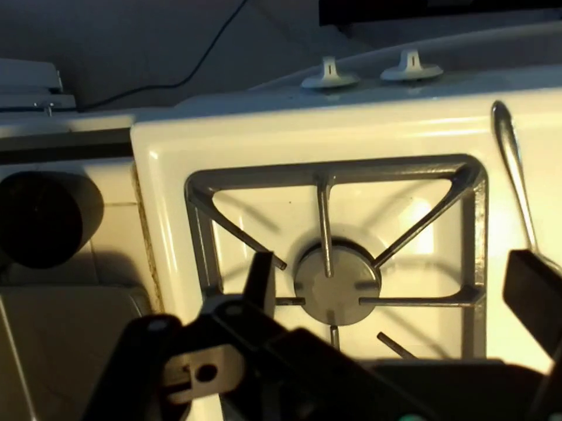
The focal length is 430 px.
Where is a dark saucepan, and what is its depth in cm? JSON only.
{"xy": [40, 219], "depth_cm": 41.7}
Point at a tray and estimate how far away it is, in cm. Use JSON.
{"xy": [52, 345], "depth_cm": 46.1}
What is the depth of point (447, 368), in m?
0.10
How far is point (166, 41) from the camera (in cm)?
127.4
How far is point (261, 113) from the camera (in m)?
0.36
